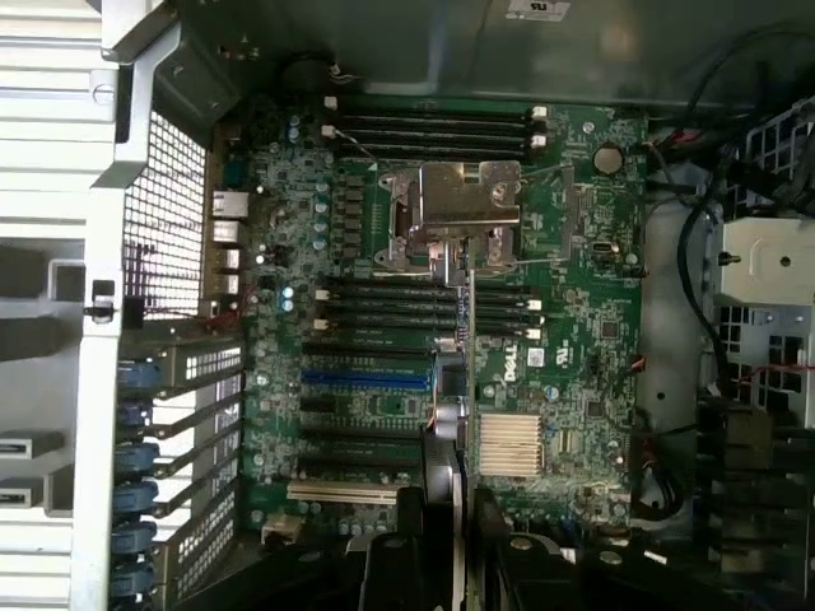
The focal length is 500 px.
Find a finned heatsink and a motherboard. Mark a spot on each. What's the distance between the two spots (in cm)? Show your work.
Finned heatsink: at (510, 446), depth ≈ 35.9 cm
Motherboard: at (574, 255), depth ≈ 36.2 cm
Gap across the image ≈ 14.6 cm
Depth gap = 36.2 − 35.9 = 0.3 cm
Distance = √(gap across the image² + depth gap²) = √(14.6² + 0.3²) = 14.6 cm
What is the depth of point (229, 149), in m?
0.365
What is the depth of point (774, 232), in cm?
30.0
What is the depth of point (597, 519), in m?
0.362
